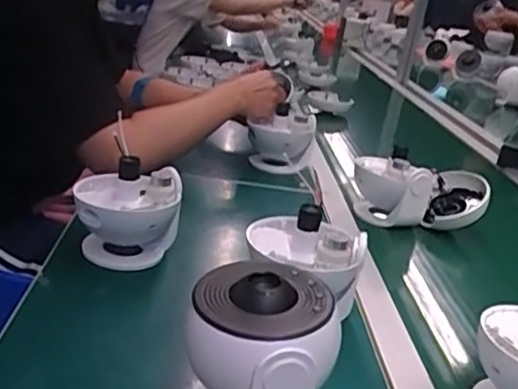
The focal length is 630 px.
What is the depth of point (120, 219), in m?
0.67
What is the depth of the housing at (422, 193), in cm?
94.8
